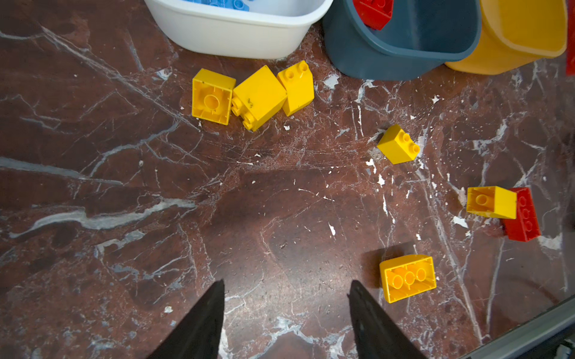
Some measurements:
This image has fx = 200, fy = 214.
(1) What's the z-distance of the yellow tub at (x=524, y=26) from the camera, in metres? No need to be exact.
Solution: 0.29 m.
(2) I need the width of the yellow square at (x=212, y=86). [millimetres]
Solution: 32 mm.
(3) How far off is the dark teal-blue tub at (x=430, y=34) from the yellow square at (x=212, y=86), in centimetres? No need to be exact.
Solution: 28 cm.
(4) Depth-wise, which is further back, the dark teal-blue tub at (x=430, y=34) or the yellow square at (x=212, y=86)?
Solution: The dark teal-blue tub.
